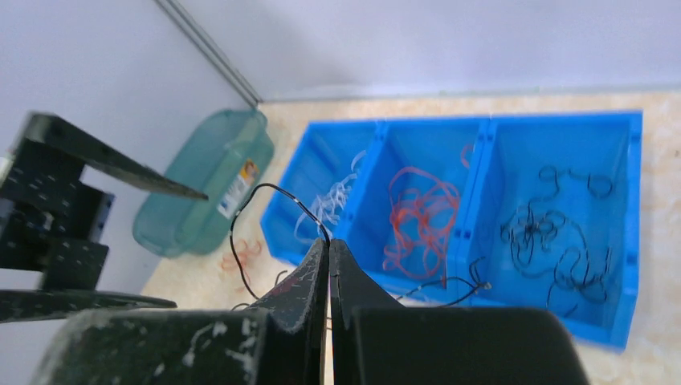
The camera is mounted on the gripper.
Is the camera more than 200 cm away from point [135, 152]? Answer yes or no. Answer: no
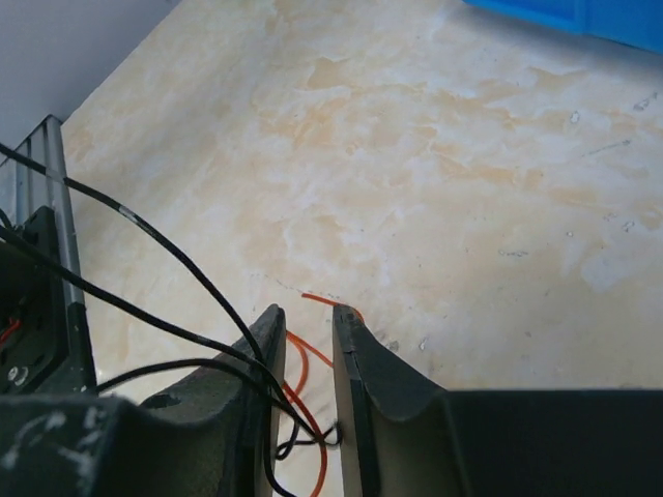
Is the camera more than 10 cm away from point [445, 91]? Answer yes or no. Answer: yes
